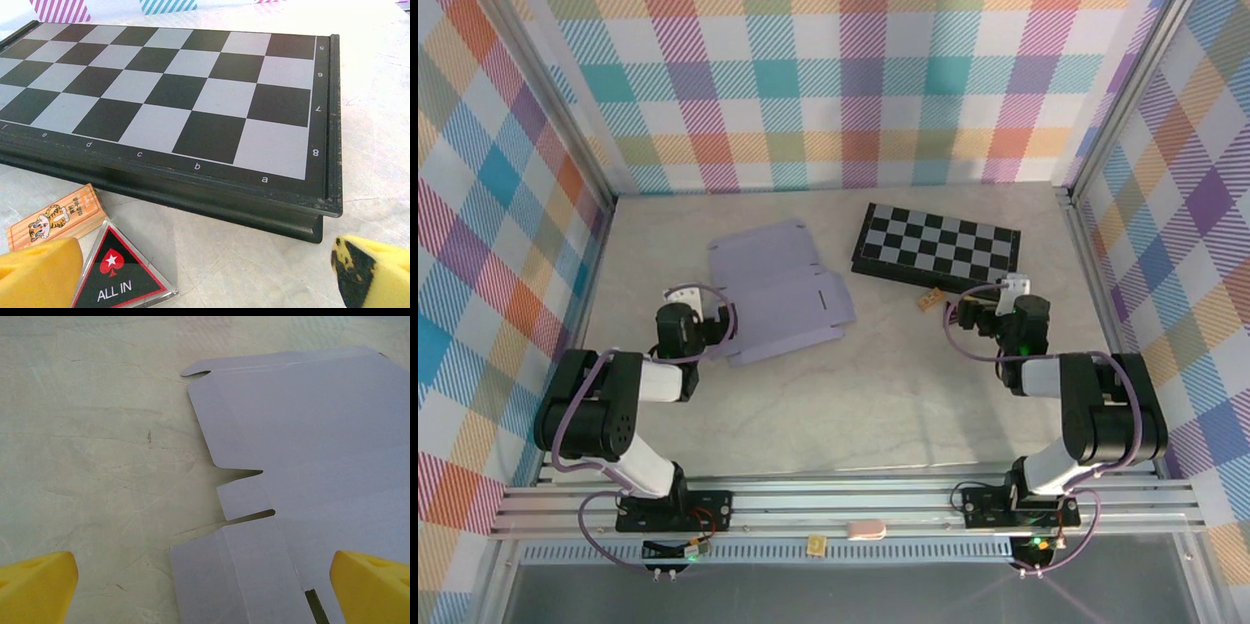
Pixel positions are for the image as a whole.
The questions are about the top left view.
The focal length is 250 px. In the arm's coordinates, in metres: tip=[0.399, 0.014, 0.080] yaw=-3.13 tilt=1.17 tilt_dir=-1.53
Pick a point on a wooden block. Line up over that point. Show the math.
Wooden block: at (57, 221)
Going straight down, the gripper lands at: (215, 292)
Error right in the picture ≈ -0.103 m
Error up in the picture ≈ 0.041 m
Picture right, in the arm's axes = (cos(yaw), sin(yaw)) = (cos(-3.13), sin(-3.13)) = (-1.000, -0.012)
Picture up, in the arm's axes = (-sin(yaw), cos(yaw)) = (0.012, -1.000)
Move = error right * picture right + error up * picture up = -0.103 * (-1.000, -0.012) + 0.041 * (0.012, -1.000) = (0.103, -0.040) m
New position = tip + move = (0.399, 0.014) + (0.103, -0.040) = (0.502, -0.026) m
Length of the move = sqrt(0.103^2 + (-0.040)^2) = 0.110 m
Lined up before moving (within 0.02 m)? 0.110 >= 0.02, so no
